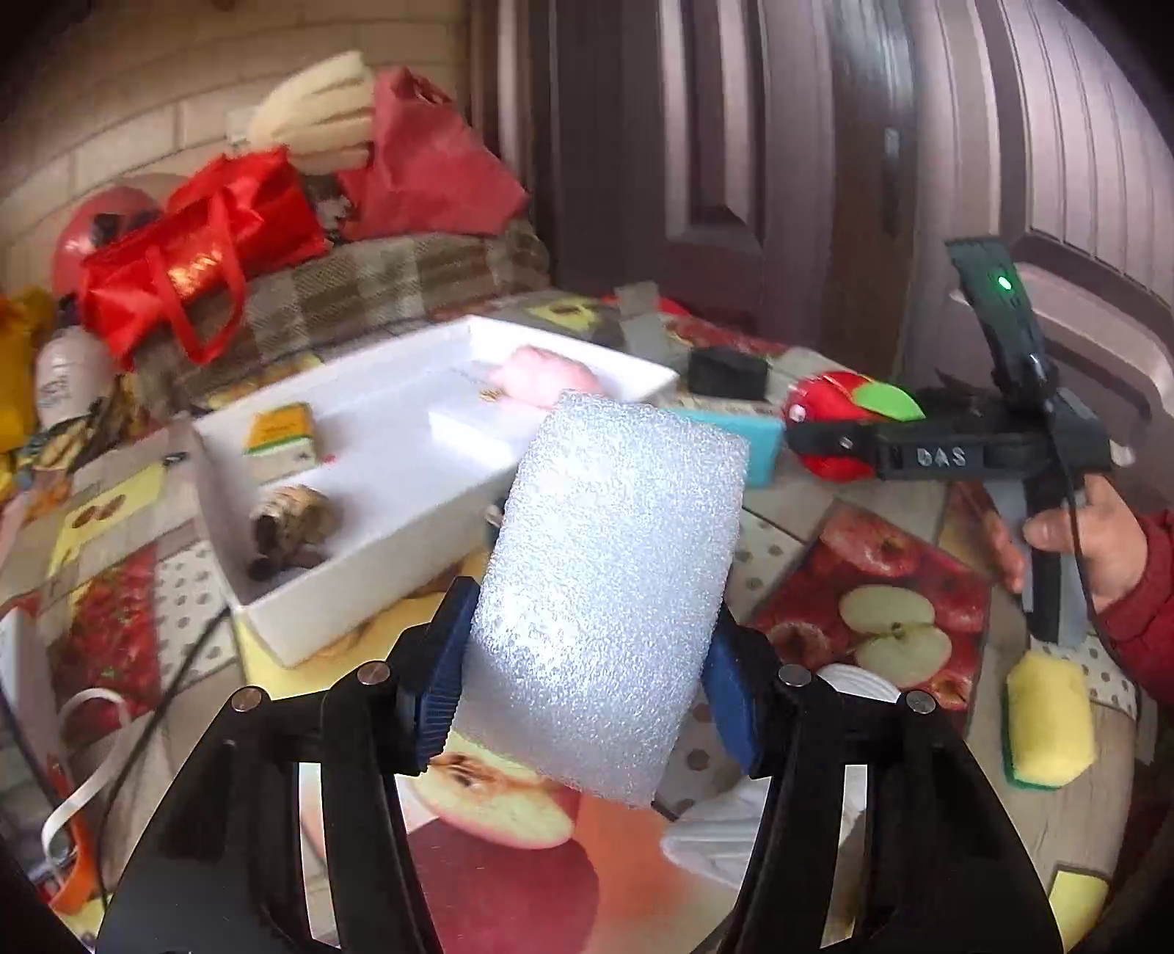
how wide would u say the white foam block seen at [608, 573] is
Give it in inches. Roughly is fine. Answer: 2 in
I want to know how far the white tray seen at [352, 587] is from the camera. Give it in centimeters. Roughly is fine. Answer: 17 cm
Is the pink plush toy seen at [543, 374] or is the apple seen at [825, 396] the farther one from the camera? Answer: The pink plush toy
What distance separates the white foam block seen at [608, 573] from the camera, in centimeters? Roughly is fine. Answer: 10 cm
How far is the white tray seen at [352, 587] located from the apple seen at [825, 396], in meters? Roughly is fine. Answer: 0.25 m
